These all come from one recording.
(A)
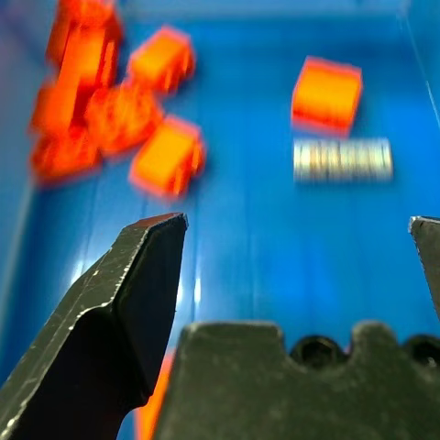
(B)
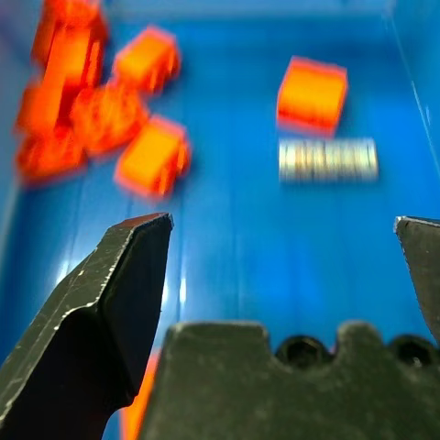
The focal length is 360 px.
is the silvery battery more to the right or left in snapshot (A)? Right.
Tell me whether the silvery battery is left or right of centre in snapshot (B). Right.
